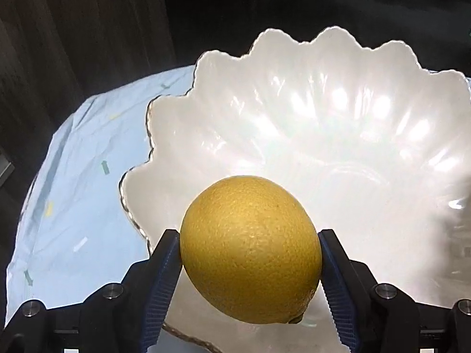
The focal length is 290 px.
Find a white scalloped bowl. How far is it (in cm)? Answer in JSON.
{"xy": [385, 149], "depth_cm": 23.6}
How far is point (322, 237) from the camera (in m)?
0.107
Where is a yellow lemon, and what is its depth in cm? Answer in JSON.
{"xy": [250, 245], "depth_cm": 8.9}
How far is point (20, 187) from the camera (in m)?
0.362
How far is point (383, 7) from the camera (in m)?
0.359
